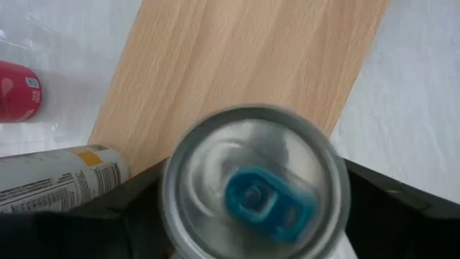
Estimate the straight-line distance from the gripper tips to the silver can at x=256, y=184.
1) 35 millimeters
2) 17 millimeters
1)
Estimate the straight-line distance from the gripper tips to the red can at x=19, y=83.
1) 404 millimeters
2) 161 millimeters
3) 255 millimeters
3)
